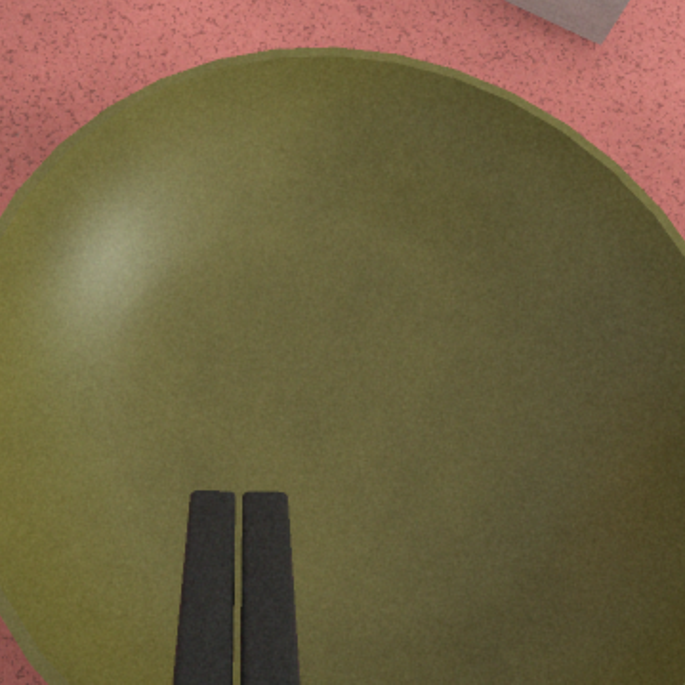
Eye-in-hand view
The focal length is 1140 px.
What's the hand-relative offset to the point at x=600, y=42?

4.6 inches to the right, 1.8 inches up and 9.1 inches forward

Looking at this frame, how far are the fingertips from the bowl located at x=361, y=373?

around 5.7 inches

